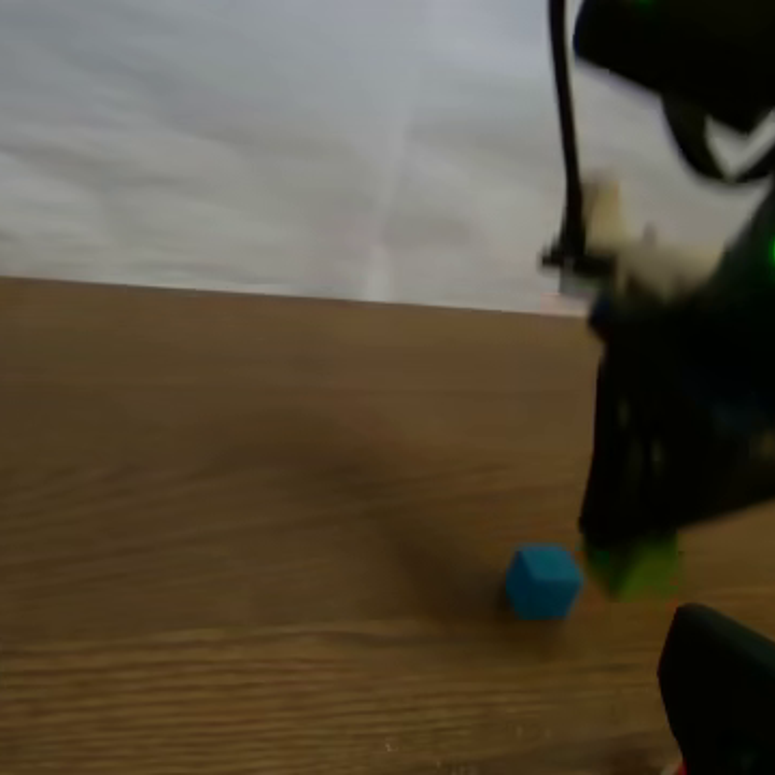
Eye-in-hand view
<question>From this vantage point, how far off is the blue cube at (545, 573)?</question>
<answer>0.347m</answer>
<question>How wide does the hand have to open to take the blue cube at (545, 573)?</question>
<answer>0.036m</answer>
